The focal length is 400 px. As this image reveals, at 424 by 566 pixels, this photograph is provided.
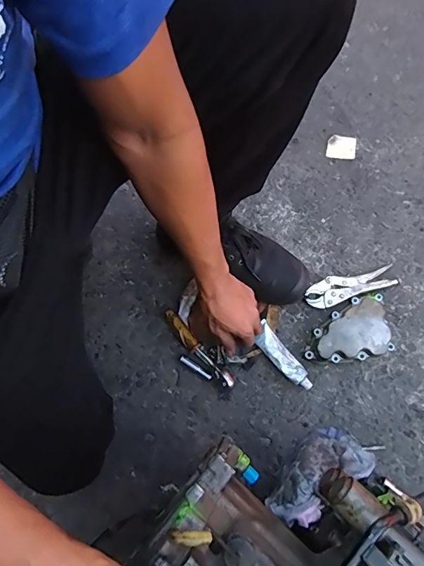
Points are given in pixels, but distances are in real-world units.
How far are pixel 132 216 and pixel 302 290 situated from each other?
1.173 feet

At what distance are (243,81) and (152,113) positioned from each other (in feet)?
0.333

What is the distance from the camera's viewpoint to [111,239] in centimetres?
78.5

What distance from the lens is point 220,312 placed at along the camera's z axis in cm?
58.3

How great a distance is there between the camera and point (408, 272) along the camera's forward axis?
759 millimetres

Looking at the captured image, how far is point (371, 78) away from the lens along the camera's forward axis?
86.1 cm

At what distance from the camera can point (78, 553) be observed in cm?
31.6

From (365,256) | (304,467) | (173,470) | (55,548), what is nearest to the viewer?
(55,548)

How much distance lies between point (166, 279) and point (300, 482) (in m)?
0.411

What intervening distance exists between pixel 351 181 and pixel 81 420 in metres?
0.651

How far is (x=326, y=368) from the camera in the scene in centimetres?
72.1

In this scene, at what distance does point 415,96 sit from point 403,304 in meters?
0.442

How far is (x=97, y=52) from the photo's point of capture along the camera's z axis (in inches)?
10.06

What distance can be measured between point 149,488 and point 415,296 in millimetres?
578

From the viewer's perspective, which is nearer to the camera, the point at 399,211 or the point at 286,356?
the point at 286,356

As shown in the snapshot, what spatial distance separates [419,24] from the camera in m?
0.875

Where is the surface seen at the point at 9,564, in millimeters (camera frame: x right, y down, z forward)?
(-148, 206, 297)

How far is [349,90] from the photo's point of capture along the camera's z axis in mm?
854

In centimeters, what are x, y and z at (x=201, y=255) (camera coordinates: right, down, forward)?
(-1.2, -3.4, 49.6)

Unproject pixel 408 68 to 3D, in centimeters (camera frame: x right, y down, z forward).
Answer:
(41.4, -45.2, 85.4)

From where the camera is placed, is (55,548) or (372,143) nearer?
(55,548)

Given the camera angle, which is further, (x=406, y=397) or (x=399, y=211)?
(x=399, y=211)

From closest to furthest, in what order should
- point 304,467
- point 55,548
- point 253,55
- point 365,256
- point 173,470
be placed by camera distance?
point 55,548 < point 253,55 < point 304,467 < point 173,470 < point 365,256
